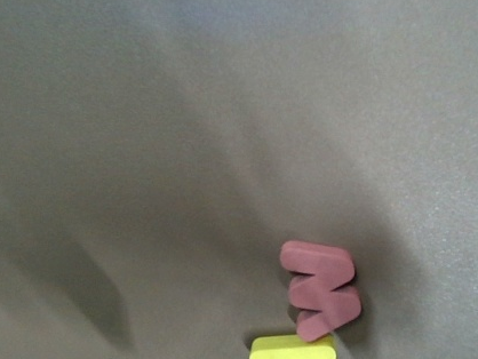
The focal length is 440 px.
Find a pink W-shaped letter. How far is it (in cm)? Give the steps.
Position in the image: (320, 290)
Endpoints: (312, 244), (332, 330)
Size in the image = √((332 - 312)² + (330 - 244)²) = 88 px
Physical size ≈ 3.1 cm
Depth = focal length × physical size / size in the image = 440 × 3.1 / 88 = 15.5 cm
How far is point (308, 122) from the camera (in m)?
0.141
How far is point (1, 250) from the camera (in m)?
0.160
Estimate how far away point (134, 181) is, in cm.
15.0
